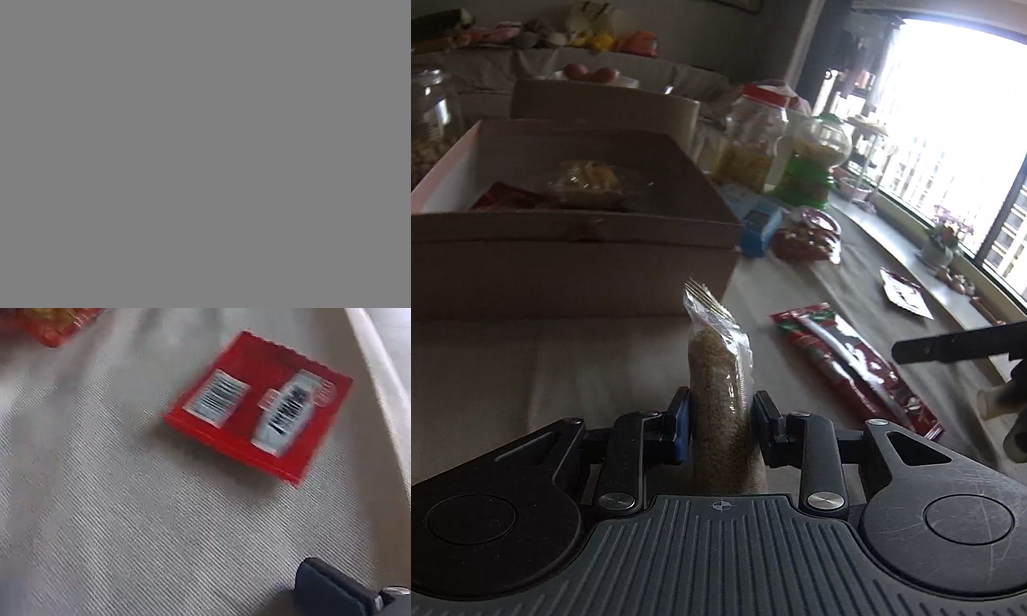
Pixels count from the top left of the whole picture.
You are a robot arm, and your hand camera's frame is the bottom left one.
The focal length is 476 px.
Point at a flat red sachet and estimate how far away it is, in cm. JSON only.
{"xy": [261, 403], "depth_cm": 19.8}
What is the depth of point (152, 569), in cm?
15.4
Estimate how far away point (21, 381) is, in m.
0.216
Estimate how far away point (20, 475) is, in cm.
18.0
